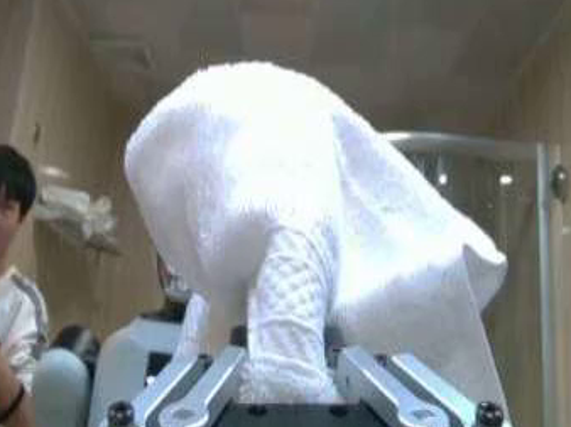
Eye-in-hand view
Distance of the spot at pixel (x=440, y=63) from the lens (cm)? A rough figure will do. Looks like 232 centimeters.
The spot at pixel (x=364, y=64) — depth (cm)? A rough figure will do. Roughly 239 centimeters.
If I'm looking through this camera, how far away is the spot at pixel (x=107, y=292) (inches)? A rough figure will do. It's 108 inches away.
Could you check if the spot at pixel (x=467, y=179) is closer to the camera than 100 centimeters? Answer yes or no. no
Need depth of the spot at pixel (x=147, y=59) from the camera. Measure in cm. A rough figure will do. I'd estimate 250 centimeters.
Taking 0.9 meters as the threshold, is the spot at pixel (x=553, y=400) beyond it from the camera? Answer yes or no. yes
